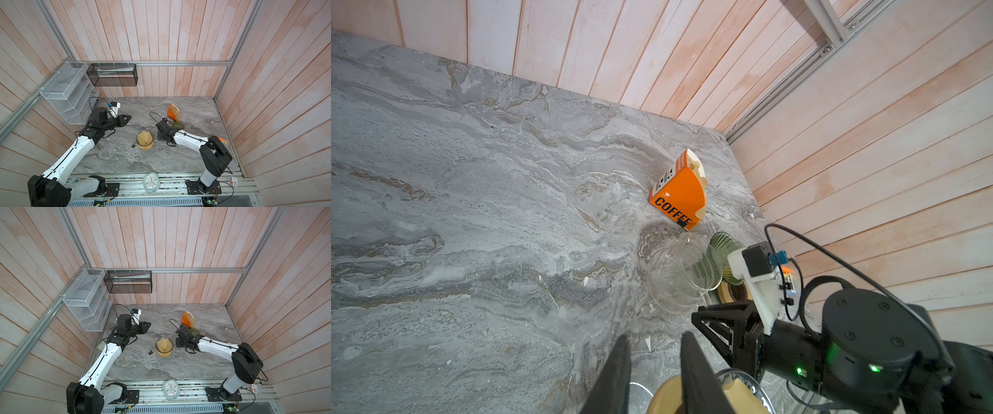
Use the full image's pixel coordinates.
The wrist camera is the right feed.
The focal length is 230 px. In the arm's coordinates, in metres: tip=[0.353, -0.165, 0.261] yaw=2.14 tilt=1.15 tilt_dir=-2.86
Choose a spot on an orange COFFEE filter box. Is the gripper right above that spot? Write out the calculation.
Orange COFFEE filter box: at (679, 193)
Spot straight below the gripper: (537, 372)
Offset right in the image: about 0.175 m
Offset up in the image: about 0.272 m
Image right, in the arm's axes = (cos(yaw), sin(yaw)) = (cos(2.14), sin(2.14)) = (-0.539, 0.842)
Image up, in the arm's axes = (-sin(yaw), cos(yaw)) = (-0.842, -0.539)
Move = offset right * image right + offset up * image up = 0.175 * (-0.539, 0.842) + 0.272 * (-0.842, -0.539) = (-0.323, 0.001) m
Goal = tip + move = (0.353, -0.165) + (-0.323, 0.001) = (0.030, -0.164) m
Length of the move = sqrt((-0.323)^2 + 0.001^2) = 0.323 m
Lined up (within 0.02 m)? 0.323 >= 0.02, so no
